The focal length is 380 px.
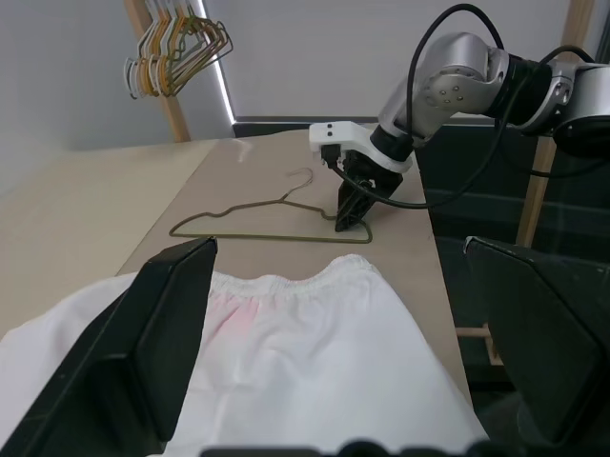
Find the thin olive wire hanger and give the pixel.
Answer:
(268,235)

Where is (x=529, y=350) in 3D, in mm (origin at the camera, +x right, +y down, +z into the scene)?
(46, 25, 75)

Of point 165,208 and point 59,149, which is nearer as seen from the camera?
point 165,208

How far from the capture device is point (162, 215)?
563 millimetres

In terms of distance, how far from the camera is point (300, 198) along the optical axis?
53.7cm

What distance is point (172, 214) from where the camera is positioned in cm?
56.1

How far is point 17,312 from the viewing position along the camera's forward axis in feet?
1.408

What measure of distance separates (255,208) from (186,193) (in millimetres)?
148

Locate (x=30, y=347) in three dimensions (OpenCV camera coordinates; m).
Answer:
(-0.233, 0.101, 0.318)

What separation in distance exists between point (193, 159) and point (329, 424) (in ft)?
1.931

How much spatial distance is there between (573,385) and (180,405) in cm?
7.4

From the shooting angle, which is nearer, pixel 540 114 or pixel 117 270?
pixel 540 114

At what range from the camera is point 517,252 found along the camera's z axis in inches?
3.21

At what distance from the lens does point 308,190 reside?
55.1 cm

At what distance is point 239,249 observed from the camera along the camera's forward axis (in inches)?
18.10

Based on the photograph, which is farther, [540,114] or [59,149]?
[59,149]

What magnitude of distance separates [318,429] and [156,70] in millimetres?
619

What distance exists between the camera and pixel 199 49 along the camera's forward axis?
75.8cm
